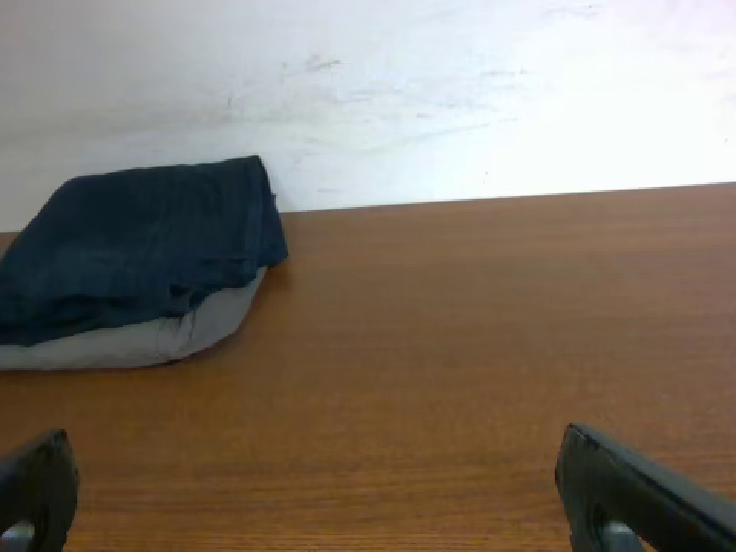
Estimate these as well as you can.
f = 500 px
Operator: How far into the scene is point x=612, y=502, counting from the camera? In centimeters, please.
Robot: 8.2
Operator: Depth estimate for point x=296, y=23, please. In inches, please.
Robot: 20.6
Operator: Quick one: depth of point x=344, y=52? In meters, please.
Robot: 0.540
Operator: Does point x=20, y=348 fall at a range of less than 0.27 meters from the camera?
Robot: no
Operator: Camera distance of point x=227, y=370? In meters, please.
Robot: 0.369
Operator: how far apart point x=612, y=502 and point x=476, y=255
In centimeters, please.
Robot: 43.3
